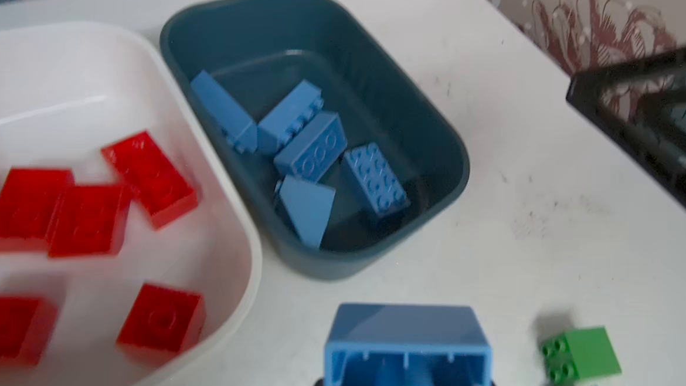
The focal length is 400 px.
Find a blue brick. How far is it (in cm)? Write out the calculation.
Location: (296, 109)
Opposite edges: (259, 146), (318, 88)
Span in pixels = √((318 - 259)² + (146 - 88)²) = 83 px
True span ≈ 7.0 cm
Depth = focal length · true span / span in pixels = 400 · 7.0 / 83 = 33.7 cm
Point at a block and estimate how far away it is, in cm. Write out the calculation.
Location: (148, 172)
Opposite edges: (124, 139), (180, 216)
Span in pixels = √((180 - 124)² + (216 - 139)²) = 95 px
True span ≈ 6.7 cm
Depth = focal length · true span / span in pixels = 400 · 6.7 / 95 = 28.2 cm
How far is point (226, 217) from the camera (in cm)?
25.3
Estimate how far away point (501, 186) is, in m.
0.398
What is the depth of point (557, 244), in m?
0.378
